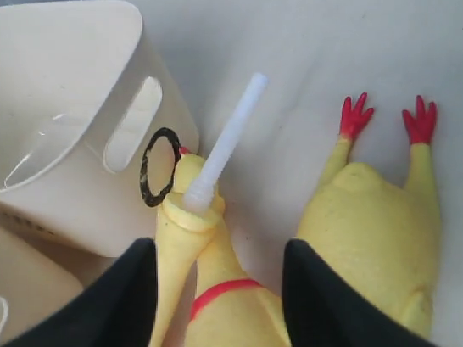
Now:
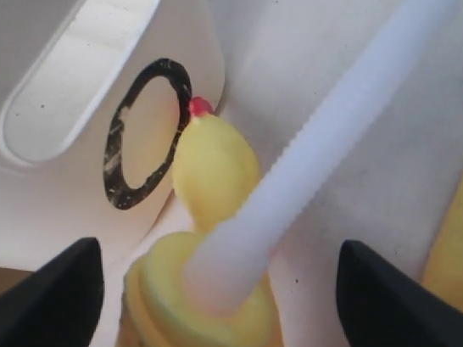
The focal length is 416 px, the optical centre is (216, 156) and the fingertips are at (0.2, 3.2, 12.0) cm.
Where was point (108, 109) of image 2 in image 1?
[141, 150]
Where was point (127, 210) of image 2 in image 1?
[152, 208]
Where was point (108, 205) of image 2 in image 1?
[143, 202]
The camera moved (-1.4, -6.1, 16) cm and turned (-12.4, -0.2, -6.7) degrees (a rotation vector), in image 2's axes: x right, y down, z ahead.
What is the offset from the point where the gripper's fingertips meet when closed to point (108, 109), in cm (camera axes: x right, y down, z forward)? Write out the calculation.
Match in image 1: (141, 150)
Lens distortion: small
With the camera's turn undone = (141, 150) rotated by (12.4, 0.2, 6.7) degrees = (147, 49)
Shift in y = 49 − 109 = -60 px
Pixels from centre = 49 − 156 = -107 px
Depth = (focal length × move down − pixels from centre × move ahead) / shift = (416 × (-6.1) − (-107) × 16) / (-60) = (-2537.6 − (-1712)) / (-60) = -825.6 / (-60) = 13.8 cm
Right of the camera = (x − centre x) × depth / focal length = (108 − 216) × 13.8 / 416 = -3.6 cm
Down from the camera = (y − centre y) × depth / focal length = (109 − 156) × 13.8 / 416 = -1.6 cm
From the fingertips = (right, down, depth) − fingertips = (-3.6, -1.6, 13.8) − (0.2, 3.2, 12.0) = (-3.8, -4.8, 1.8) cm
Between the fingers? no
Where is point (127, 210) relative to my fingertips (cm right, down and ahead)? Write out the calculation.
Match in image 1: (152, 208)
Lens distortion: small
With the camera's turn undone = (152, 208) rotated by (12.4, 0.2, 6.7) degrees = (153, 110)
Shift in y = 110 − 210 = -100 px
Pixels from centre = 110 − 156 = -46 px
Depth = (focal length × move down − pixels from centre × move ahead) / shift = (416 × (-6.1) − (-46) × 16) / (-100) = (-2537.6 − (-736)) / (-100) = -1801.6 / (-100) = 18.0 cm
Right of the camera = (x − centre x) × depth / focal length = (127 − 216) × 18.0 / 416 = -3.9 cm
Down from the camera = (y − centre y) × depth / focal length = (210 − 156) × 18.0 / 416 = 2.3 cm
From the fingertips = (right, down, depth) − fingertips = (-3.9, 2.3, 18.0) − (0.2, 3.2, 12.0) = (-4.1, -0.9, 6.0) cm
Between the fingers? no
